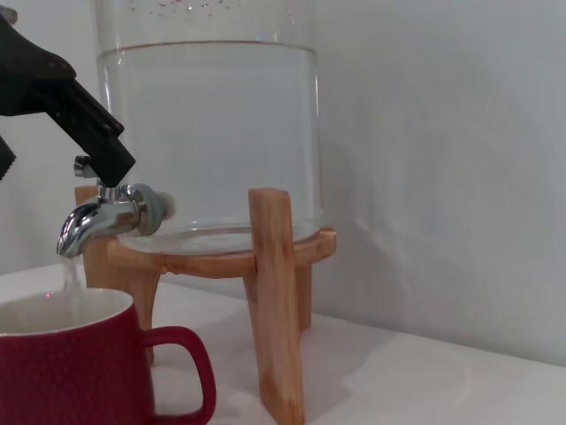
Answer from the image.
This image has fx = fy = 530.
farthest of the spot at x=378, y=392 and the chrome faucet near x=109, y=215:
the spot at x=378, y=392
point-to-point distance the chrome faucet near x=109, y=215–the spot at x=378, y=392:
0.219m
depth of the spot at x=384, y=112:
0.460m
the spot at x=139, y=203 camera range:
0.334m
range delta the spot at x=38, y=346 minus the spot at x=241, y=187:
-0.085m
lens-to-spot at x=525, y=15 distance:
0.382m
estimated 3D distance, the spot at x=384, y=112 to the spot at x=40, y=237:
0.650m
